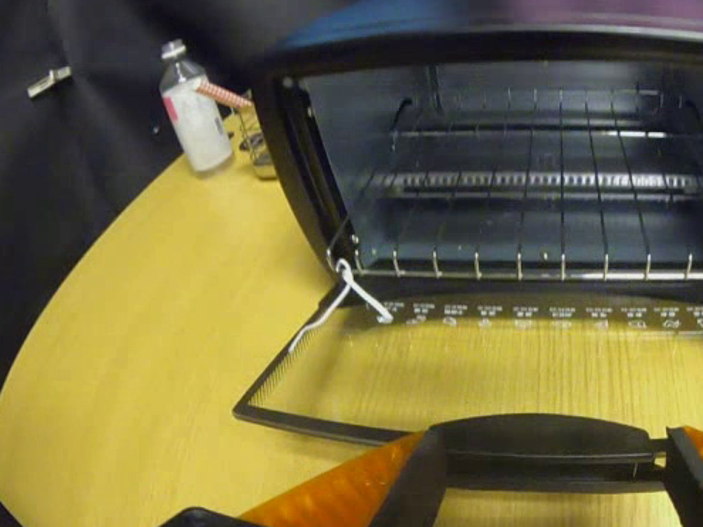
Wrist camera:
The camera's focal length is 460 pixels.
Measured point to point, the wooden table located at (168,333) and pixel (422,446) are three hundred eleven millimetres apart.
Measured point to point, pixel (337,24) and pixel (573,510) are three hundred three millimetres apart.
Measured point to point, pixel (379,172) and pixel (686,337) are two hundred forty-three millimetres apart.
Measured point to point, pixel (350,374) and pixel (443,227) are one hundred thirty-six millimetres apart.
